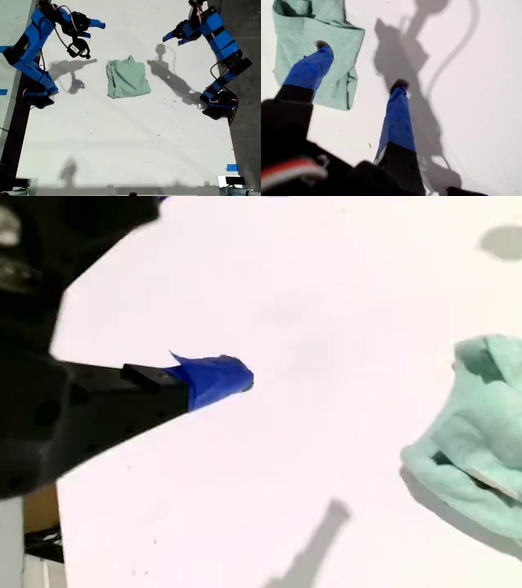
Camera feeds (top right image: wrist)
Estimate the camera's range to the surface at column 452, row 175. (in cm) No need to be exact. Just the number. 30
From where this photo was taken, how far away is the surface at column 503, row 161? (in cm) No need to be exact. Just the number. 27
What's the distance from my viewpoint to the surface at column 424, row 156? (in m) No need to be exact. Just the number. 0.31
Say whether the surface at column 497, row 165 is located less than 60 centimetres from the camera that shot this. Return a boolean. true
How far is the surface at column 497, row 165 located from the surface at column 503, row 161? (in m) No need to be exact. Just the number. 0.01
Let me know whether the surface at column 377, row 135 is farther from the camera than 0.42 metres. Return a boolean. false
